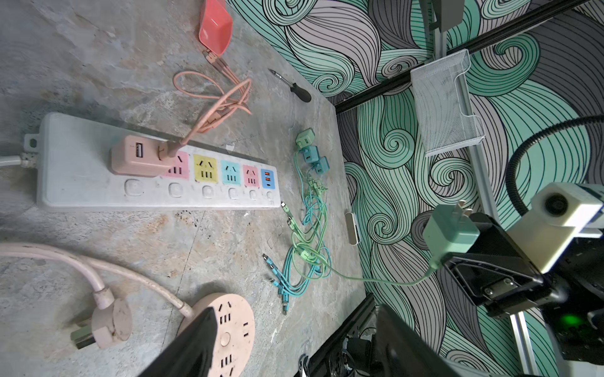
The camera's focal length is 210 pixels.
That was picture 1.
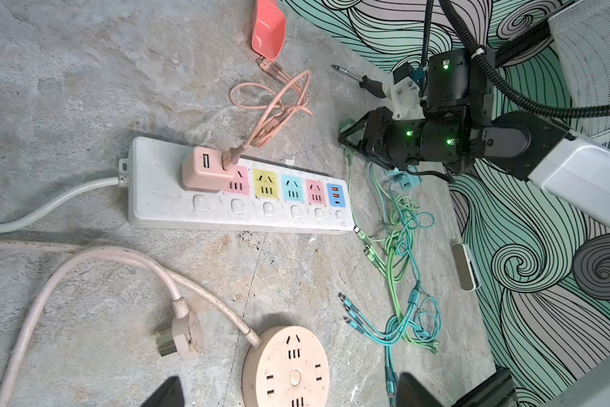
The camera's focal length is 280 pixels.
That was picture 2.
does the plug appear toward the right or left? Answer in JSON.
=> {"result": "left"}
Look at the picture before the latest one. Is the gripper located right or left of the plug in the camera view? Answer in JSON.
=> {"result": "right"}
